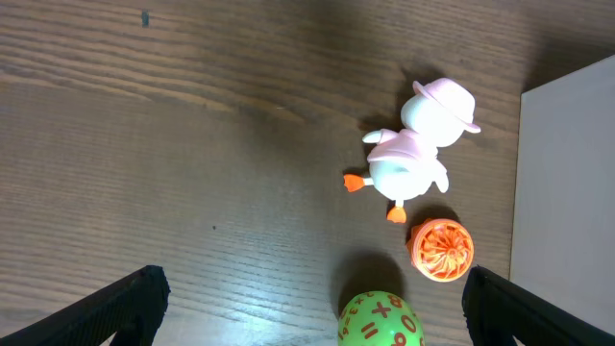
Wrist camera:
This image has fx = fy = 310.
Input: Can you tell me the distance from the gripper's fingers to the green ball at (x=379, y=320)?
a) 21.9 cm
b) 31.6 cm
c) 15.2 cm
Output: c
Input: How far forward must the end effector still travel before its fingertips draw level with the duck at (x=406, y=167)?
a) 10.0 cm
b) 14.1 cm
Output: b
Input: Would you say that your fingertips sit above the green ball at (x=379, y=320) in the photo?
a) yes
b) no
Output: a
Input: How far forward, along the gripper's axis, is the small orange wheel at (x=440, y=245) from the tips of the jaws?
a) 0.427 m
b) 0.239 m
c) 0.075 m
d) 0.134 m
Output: d
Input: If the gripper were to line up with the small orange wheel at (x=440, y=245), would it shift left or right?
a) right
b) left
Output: a
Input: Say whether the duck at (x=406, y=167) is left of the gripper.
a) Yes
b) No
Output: b
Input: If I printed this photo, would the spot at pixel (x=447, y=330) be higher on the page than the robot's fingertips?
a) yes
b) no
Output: b
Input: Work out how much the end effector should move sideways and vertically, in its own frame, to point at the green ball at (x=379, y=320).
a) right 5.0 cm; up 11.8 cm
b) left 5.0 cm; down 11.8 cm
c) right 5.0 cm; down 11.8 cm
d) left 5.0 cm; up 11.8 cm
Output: c
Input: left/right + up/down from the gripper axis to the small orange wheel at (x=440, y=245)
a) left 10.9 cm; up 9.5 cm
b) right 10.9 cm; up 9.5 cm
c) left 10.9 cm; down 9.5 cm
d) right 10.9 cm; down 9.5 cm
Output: d
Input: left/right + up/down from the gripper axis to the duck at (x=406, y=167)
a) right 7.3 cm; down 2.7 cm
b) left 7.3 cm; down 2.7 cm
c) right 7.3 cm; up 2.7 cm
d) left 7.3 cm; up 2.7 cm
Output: a
